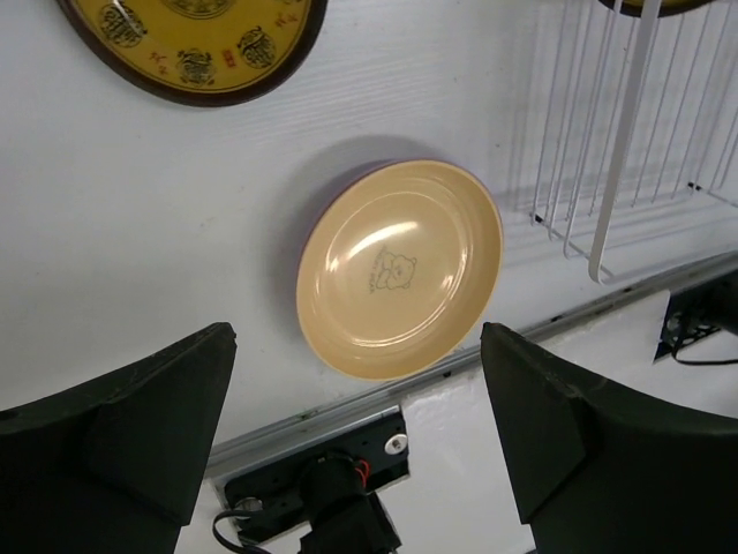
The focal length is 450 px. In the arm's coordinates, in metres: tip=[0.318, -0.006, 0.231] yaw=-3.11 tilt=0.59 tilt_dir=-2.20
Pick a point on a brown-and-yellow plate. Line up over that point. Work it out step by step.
Brown-and-yellow plate: pixel (196, 52)
Where the gripper would land: (251, 191)
Offset right in the image: about -0.024 m
Offset up in the image: about 0.092 m
Image right, in the arm's axes = (cos(yaw), sin(yaw)) = (cos(-3.11), sin(-3.11)) = (-1.000, -0.032)
Image up, in the arm's axes = (-sin(yaw), cos(yaw)) = (0.032, -1.000)
Move = offset right * image right + offset up * image up = -0.024 * (-1.000, -0.032) + 0.092 * (0.032, -1.000) = (0.027, -0.091) m
Target = tip + move = (0.318, -0.006) + (0.027, -0.091) = (0.345, -0.097) m
Distance to move = sqrt(0.027^2 + (-0.091)^2) = 0.095 m
Lined up before moving (within 0.02 m)? 0.095 >= 0.02, so no
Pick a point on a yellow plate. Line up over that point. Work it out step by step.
Yellow plate: pixel (400, 264)
Where the gripper would land: (251, 191)
Offset right in the image: about 0.121 m
Offset up in the image: about -0.075 m
Image right, in the arm's axes = (cos(yaw), sin(yaw)) = (cos(-3.11), sin(-3.11)) = (-1.000, -0.032)
Image up, in the arm's axes = (-sin(yaw), cos(yaw)) = (0.032, -1.000)
Move = offset right * image right + offset up * image up = 0.121 * (-1.000, -0.032) + (-0.075) * (0.032, -1.000) = (-0.123, 0.071) m
Target = tip + move = (0.318, -0.006) + (-0.123, 0.071) = (0.195, 0.065) m
Distance to move = sqrt((-0.123)^2 + 0.071^2) = 0.142 m
Lined up before moving (within 0.02 m)? 0.142 >= 0.02, so no
